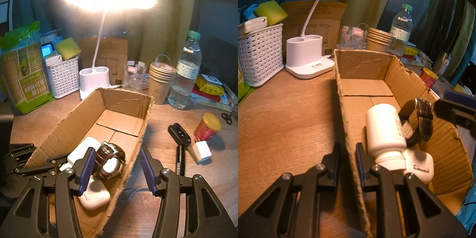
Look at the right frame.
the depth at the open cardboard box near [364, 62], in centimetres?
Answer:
20.0 cm.
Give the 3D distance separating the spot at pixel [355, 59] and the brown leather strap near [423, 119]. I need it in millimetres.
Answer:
160 mm.
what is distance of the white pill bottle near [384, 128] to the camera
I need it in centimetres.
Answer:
11.0 cm.
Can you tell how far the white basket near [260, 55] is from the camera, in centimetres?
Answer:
11.6 cm.
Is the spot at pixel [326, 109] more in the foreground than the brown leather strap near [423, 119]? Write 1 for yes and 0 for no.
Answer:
0
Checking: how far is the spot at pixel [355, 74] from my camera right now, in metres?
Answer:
0.216 m.
